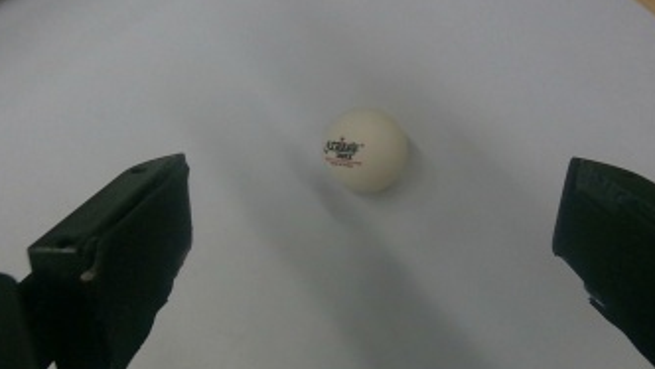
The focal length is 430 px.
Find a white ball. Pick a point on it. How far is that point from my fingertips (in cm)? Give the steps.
Where the fingertips would meet: at (362, 178), depth ≈ 11.2 cm
White ball: at (363, 150), depth ≈ 18.4 cm
Forward = object depth − fingertip depth = 18.4 − 11.2 = 7.2 cm
Right of the fingertips ≈ 0.6 cm
Down from the fingertips ≈ -0.8 cm
Straight-line distance = √(forward² + right² + down²) = √(7.2² + 0.6² + (-0.8)²) = 7.3 cm
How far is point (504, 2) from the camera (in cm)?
26.3
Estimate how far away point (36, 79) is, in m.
0.23
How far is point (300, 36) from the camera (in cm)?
24.8
